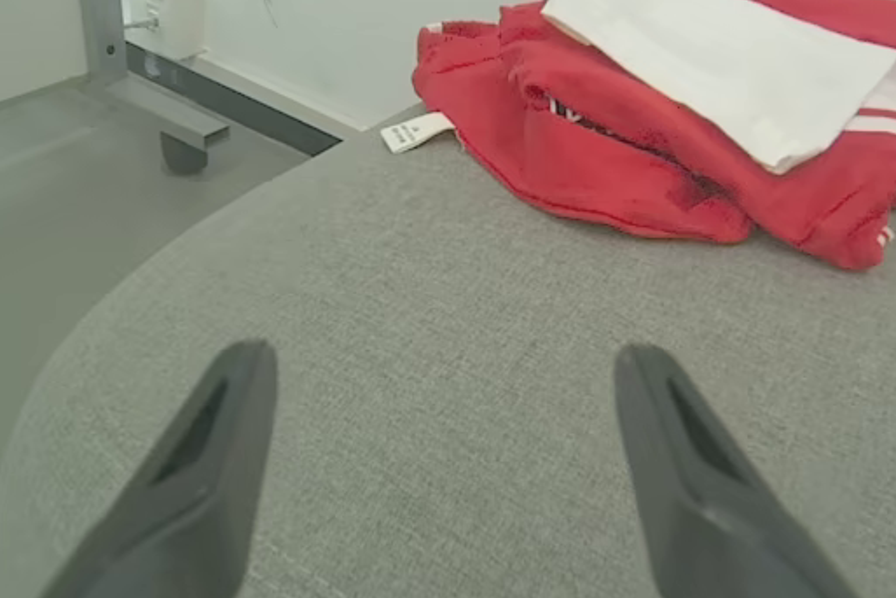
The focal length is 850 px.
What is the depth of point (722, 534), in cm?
7.9
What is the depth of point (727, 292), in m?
0.31
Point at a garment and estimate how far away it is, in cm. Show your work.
Position in the image: (729, 100)
Edges: (544, 12), (855, 117)
Size in pixels = √((855 − 544)² + (117 − 12)²) = 328 px
True size ≈ 12.9 cm
Depth = focal length × true size / size in pixels = 850 × 12.9 / 328 = 33.4 cm
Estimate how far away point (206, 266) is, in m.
0.34
